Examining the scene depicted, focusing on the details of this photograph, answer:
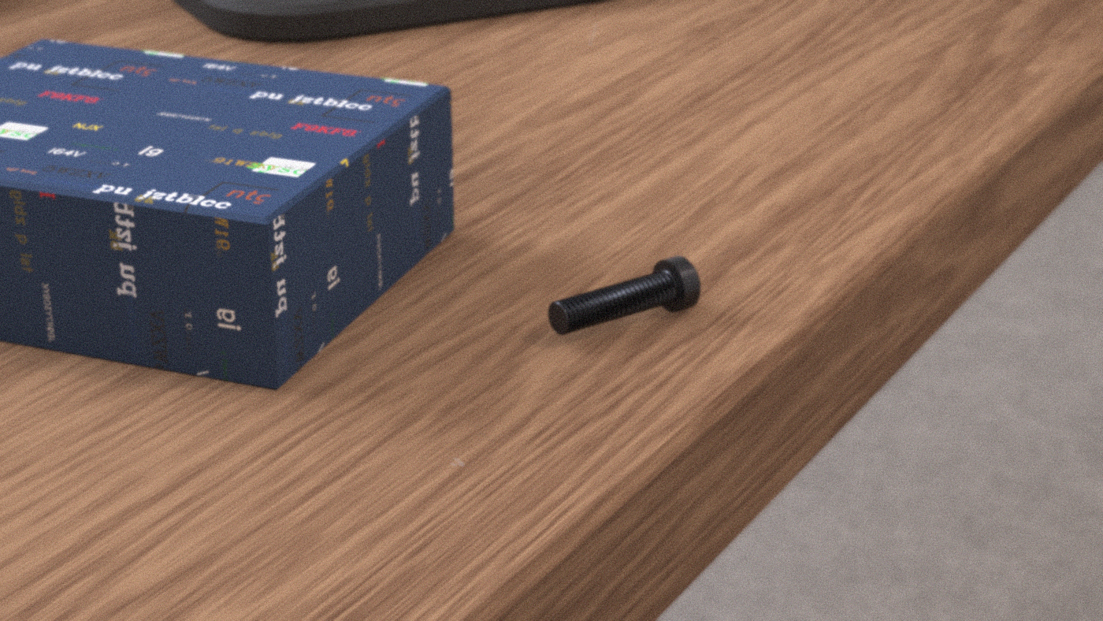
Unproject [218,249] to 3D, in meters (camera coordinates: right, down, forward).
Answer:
(-0.051, -0.009, 0.292)

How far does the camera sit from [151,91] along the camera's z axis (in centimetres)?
34.4

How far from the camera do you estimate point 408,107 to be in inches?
13.22

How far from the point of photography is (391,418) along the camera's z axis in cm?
29.1

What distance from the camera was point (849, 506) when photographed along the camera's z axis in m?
1.522

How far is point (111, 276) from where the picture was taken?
301 millimetres

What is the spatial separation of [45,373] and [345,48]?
18.4 cm

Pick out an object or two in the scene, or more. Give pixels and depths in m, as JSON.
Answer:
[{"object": "bolt", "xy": [629, 297], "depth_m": 0.319}]

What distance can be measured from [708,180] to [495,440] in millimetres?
119

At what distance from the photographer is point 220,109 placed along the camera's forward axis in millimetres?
335

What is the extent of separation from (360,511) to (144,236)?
62 millimetres

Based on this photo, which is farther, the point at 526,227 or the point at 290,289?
the point at 526,227

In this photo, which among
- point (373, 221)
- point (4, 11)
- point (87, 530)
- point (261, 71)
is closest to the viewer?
point (87, 530)

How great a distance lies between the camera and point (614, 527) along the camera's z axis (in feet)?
0.887

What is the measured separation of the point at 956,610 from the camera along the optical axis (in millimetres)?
1386

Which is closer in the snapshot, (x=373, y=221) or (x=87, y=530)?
(x=87, y=530)

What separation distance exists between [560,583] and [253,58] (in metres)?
0.238

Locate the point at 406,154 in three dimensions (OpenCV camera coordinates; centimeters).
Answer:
(-2.5, -2.7, 33.3)
